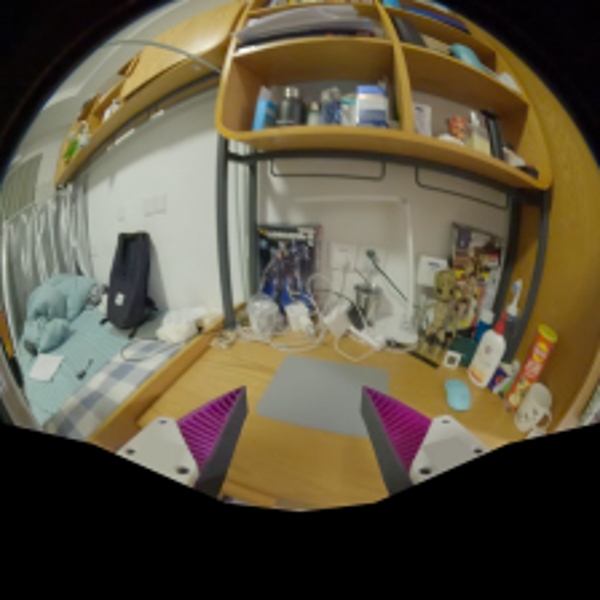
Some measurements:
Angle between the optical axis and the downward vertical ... 65 deg
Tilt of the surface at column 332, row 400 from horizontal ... 0 deg
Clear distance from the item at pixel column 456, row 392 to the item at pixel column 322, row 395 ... 14 cm
